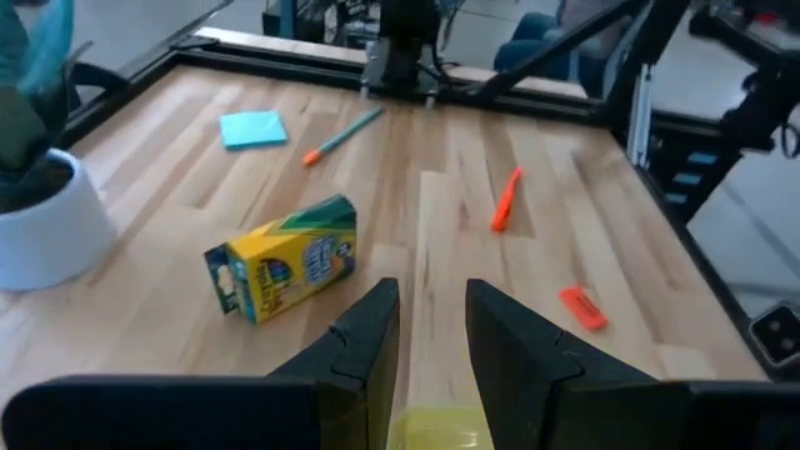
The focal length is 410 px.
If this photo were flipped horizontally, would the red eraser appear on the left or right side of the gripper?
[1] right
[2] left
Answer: 2
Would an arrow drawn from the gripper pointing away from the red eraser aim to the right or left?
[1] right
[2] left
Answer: 2
